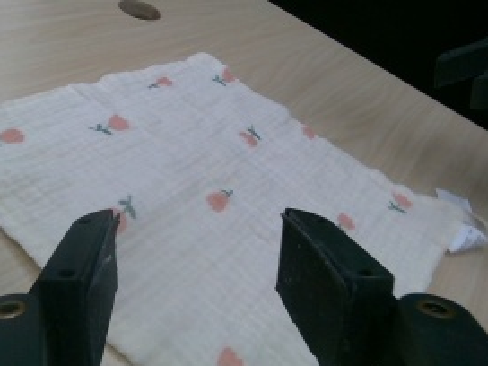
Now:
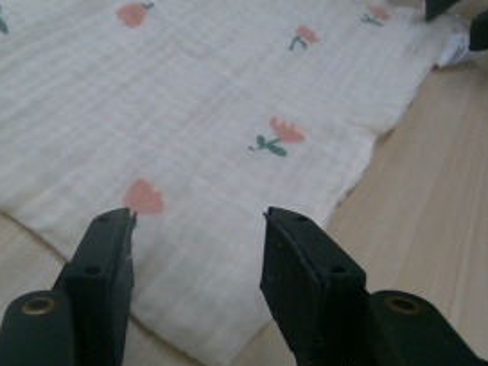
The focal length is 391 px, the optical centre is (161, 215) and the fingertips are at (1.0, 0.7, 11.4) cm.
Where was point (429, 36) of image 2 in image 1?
[442, 225]
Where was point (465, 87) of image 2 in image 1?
[475, 264]
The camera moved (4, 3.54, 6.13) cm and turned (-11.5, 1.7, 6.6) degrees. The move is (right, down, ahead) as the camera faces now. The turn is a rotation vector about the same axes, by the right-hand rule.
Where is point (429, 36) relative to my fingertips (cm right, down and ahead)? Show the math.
In image 1: (442, 225)
Lens distortion: small
Corrected for the turn = (442, 225) rotated by (11.5, -1.7, -6.6) degrees = (426, 114)
Parallax in y = 114 - 36 = 78 px
Pixels from centre = 114 - 215 = -101 px
Depth = (focal length * move down - pixels from centre * move ahead) / parallax = (391 * 3.54 - (-101) * 6.13) / 78 = (1384.14 - (-619.13)) / 78 = 2003.27 / 78 = 25.7 cm
Right of the camera: about 17.9 cm
Down from the camera: about -11.9 cm
Offset = (right, down, depth) - fingertips = (17.9, -11.9, 25.7) - (1.0, 0.7, 11.4) = (16.9, -12.6, 14.3) cm
If I closed now, would that point be between the fingertips? no
